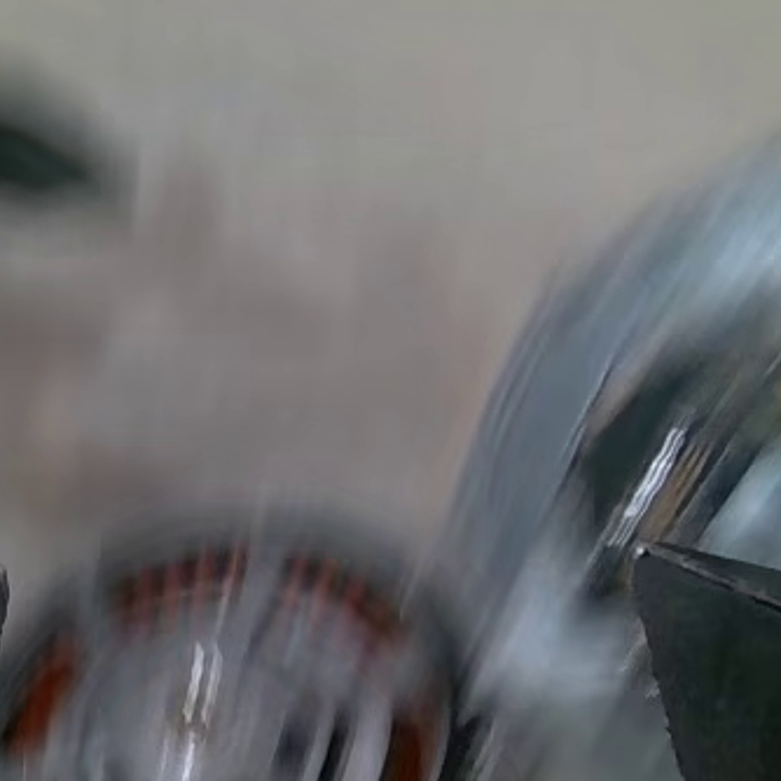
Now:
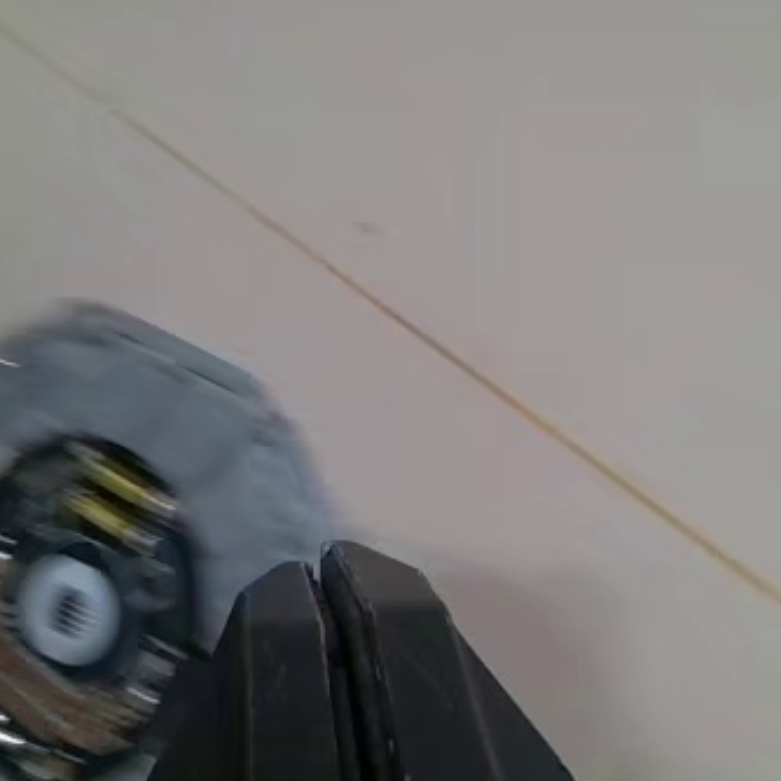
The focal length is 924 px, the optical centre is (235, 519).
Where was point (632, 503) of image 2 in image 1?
out of view
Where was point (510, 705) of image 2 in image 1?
on the gripper
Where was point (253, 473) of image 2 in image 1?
moved
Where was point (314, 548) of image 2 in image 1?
moved
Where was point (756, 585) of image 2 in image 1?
out of view
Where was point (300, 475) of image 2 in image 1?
moved
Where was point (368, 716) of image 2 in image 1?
on the gripper
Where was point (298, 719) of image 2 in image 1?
on the gripper
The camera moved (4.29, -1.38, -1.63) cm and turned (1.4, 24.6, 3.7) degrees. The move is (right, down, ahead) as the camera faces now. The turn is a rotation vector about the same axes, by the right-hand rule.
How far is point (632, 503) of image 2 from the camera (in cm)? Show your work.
In image 1: out of view, so can't triangulate
Estimated depth ~ 23.5 cm
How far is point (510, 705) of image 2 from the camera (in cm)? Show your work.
In image 1: it moves with the camera, so can't triangulate
Estimated depth ~ 7.3 cm
